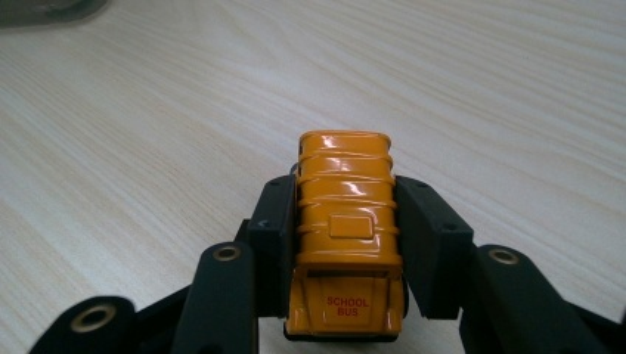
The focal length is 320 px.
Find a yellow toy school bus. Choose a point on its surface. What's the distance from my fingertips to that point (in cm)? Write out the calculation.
Where the fingertips would meet: at (337, 201), depth ≈ 11.2 cm
Yellow toy school bus: at (346, 297), depth ≈ 8.2 cm
Forward = object depth − fingertip depth = 8.2 − 11.2 = -3.0 cm
Right of the fingertips ≈ 0.0 cm
Down from the fingertips ≈ 2.2 cm
Distance = √(forward² + right² + down²) = √((-3.0)² + 0.0² + 2.2²) = 3.7 cm
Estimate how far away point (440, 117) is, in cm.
15.6
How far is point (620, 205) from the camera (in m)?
0.13
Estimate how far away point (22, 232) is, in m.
0.14
